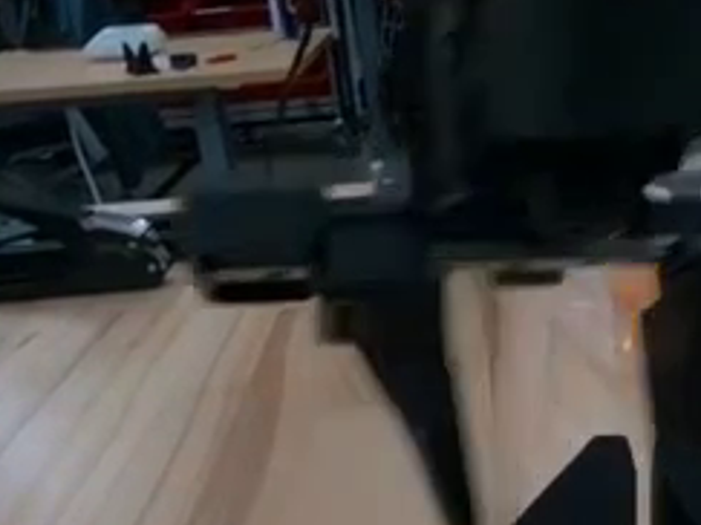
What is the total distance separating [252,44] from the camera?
8.596ft

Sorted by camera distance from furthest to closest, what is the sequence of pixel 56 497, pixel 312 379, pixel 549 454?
pixel 312 379 → pixel 56 497 → pixel 549 454

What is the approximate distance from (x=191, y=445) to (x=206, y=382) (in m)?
0.073

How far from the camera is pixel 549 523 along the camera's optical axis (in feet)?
0.258

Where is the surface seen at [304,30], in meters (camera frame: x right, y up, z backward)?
(-0.104, 0.601, -2.573)

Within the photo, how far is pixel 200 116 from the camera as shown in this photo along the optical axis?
8.545 feet

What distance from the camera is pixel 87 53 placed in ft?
9.109

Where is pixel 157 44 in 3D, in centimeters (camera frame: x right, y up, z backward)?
(-46.6, 54.6, -258.1)

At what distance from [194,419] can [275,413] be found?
0.142 ft

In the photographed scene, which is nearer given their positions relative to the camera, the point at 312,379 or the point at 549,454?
the point at 549,454

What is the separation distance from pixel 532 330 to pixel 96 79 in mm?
2042

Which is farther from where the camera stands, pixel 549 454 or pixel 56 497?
pixel 56 497

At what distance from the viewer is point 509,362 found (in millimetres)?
532

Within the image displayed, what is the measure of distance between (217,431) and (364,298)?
1.032 feet

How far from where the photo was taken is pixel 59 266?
29.54 inches

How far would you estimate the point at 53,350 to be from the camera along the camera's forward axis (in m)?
0.649

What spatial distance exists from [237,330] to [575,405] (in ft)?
0.816

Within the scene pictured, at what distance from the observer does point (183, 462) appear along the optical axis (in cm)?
48.5

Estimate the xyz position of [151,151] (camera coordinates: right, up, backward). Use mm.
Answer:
(-710, 406, -3788)

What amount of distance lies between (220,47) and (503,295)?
2.132 m

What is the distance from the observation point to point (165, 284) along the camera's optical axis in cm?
73.6

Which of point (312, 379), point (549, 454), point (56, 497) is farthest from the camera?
point (312, 379)
